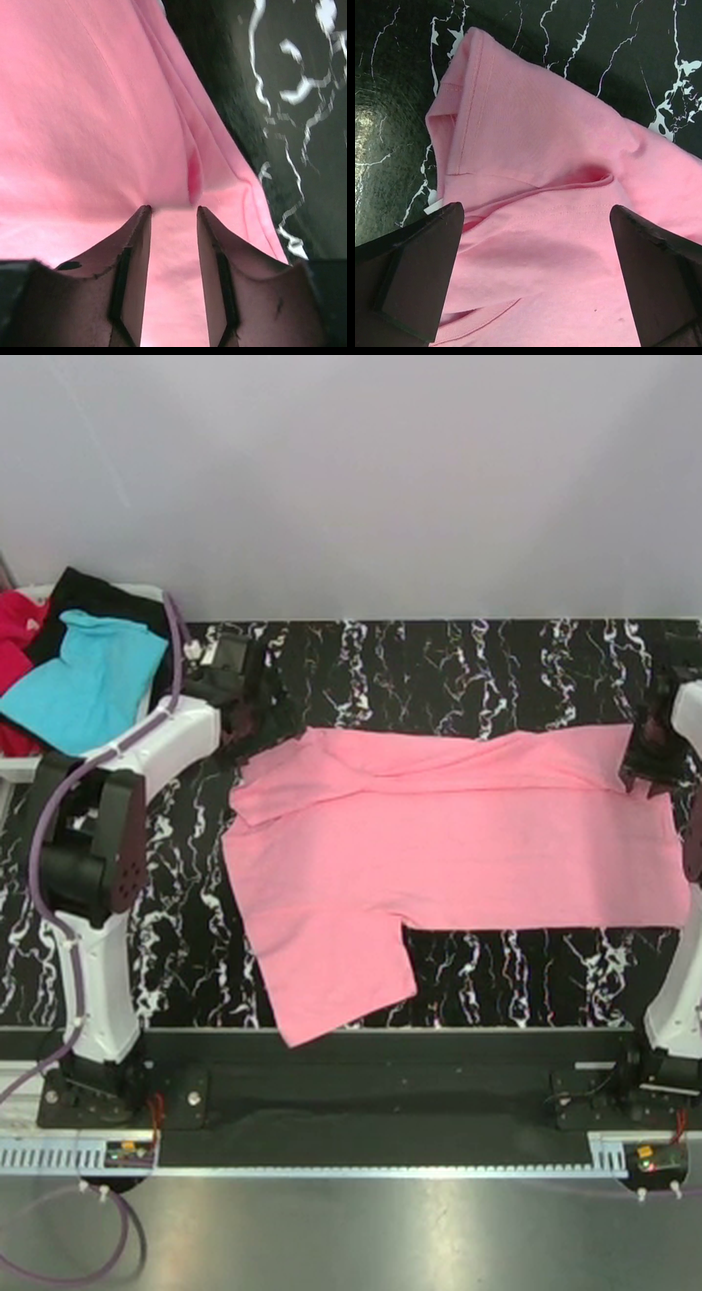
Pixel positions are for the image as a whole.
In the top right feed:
The pink cloth at (546, 166) sits 189 millimetres from the camera.
Relative to the jaws, the side-to-side position of the pink cloth at (546, 166) is 6 millimetres right.
